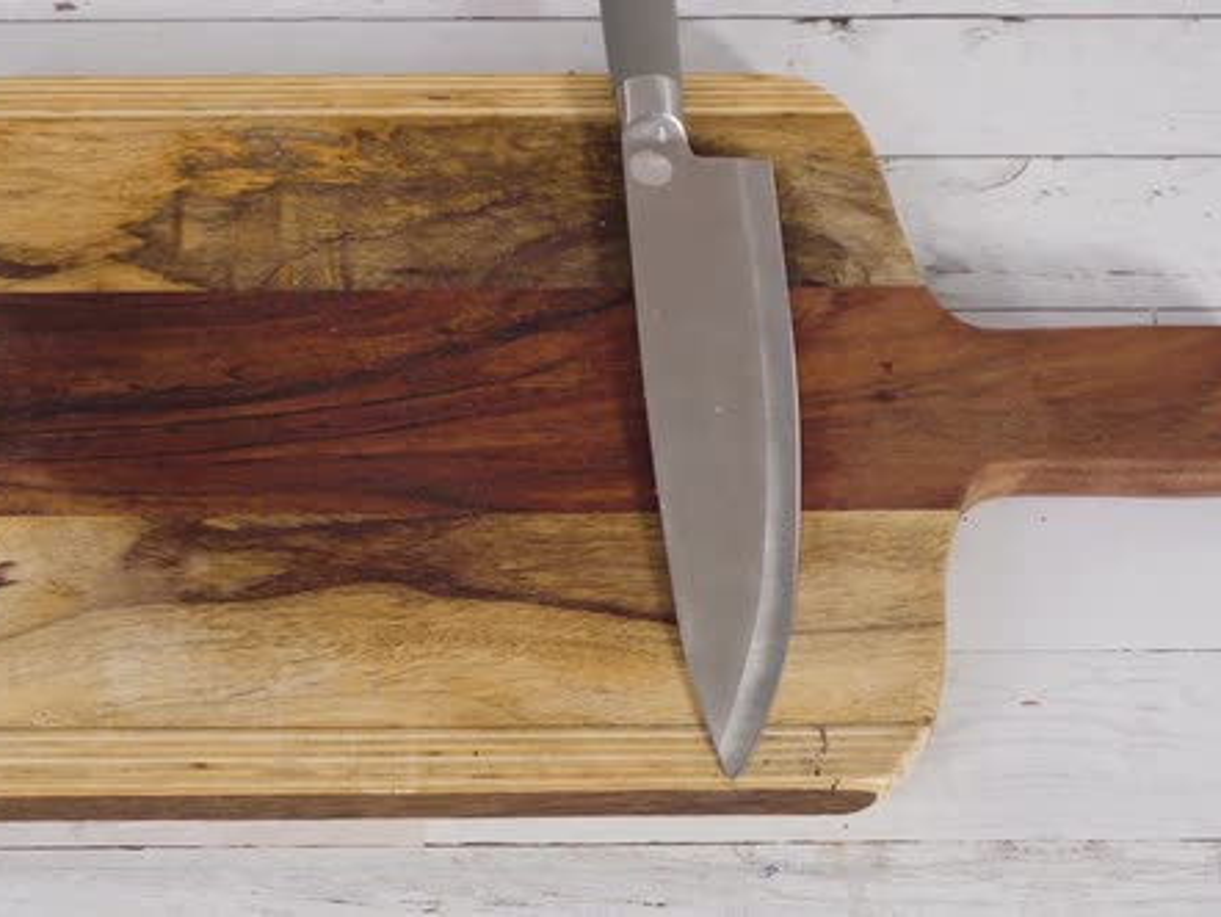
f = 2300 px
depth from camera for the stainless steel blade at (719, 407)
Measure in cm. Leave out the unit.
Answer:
65.1
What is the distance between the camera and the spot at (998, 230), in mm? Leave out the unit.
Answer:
744
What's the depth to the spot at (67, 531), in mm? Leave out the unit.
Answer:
659
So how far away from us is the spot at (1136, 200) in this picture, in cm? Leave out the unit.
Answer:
74.9
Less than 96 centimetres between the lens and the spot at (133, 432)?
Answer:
yes
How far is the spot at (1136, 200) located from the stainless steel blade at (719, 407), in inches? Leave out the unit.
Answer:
7.5
